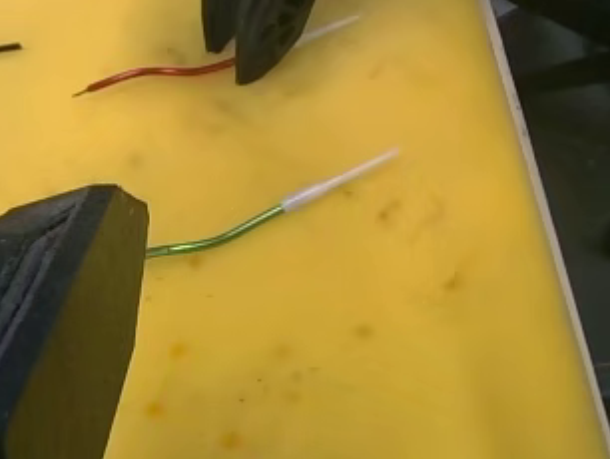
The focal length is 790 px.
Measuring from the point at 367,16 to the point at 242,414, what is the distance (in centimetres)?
19.1

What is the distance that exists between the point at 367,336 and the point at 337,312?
13 millimetres

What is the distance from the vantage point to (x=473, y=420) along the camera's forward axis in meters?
0.207

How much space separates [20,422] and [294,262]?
0.621 feet

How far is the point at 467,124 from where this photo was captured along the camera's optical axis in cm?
28.2

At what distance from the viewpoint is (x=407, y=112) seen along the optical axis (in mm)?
292

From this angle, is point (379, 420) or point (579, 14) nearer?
point (379, 420)

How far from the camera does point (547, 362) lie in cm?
21.5

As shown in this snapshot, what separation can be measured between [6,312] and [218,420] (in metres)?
0.156

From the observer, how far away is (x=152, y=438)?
219 millimetres

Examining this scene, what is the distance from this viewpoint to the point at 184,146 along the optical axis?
297 mm

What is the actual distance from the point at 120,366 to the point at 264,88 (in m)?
0.231

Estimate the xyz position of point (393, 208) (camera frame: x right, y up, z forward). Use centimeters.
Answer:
(2.9, 0.8, 26.0)

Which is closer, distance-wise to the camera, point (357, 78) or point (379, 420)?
point (379, 420)

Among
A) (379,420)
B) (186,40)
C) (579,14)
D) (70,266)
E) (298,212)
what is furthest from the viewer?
(579,14)

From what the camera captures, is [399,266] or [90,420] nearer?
[90,420]

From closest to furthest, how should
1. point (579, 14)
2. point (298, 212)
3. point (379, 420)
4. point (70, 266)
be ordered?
point (70, 266) → point (379, 420) → point (298, 212) → point (579, 14)

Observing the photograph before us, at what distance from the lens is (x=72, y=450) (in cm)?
7.5

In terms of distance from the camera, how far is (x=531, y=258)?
0.783ft

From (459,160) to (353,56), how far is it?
76 mm

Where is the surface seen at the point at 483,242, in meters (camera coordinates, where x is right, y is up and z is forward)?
(0.056, -0.004, 0.246)

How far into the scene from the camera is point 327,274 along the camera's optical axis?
246 mm

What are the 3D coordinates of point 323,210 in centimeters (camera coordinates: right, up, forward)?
(0.6, 0.7, 26.5)
